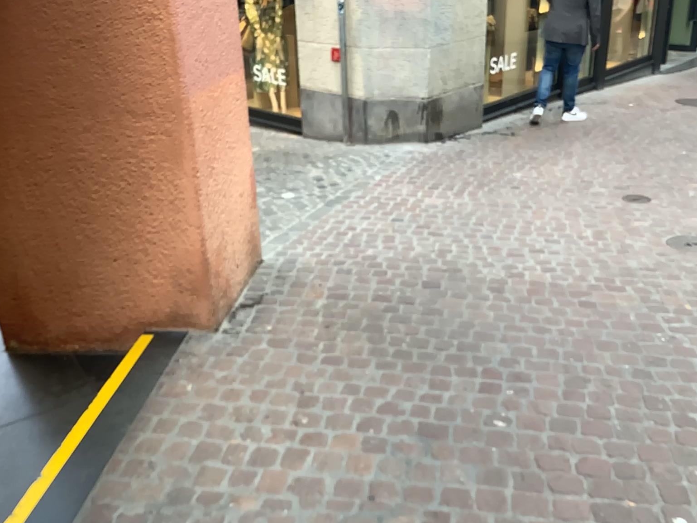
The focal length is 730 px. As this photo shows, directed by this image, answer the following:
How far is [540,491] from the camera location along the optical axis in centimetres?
221

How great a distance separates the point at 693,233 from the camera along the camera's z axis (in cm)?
439

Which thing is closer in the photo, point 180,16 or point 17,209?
point 180,16

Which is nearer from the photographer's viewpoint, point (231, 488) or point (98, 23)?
point (231, 488)

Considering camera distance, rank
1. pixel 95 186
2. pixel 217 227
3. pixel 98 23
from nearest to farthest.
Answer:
pixel 98 23 → pixel 95 186 → pixel 217 227

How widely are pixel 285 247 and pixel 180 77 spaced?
62.4 inches

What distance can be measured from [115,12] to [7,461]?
164 centimetres

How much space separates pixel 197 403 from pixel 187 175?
3.00 feet

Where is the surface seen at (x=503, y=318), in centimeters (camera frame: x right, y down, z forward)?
(70, 26, 333)

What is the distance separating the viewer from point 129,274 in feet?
10.4

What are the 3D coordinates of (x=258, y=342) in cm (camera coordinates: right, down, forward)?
(-38, 34, 312)

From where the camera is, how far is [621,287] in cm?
364

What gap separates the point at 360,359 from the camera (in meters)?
2.98

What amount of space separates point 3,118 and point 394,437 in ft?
6.44

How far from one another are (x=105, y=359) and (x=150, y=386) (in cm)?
54

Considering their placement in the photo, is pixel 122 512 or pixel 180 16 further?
pixel 180 16

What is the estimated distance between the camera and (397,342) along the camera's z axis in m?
3.12

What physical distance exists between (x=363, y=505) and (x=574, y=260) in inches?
90.5

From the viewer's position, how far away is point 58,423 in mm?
2761

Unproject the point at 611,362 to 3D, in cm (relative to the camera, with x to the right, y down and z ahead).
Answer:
(106, 41, 293)

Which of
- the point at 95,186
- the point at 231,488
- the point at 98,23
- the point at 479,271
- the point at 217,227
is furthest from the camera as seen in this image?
the point at 479,271

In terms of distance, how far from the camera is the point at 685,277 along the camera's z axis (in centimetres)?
376

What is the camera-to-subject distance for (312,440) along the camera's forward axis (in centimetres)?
247
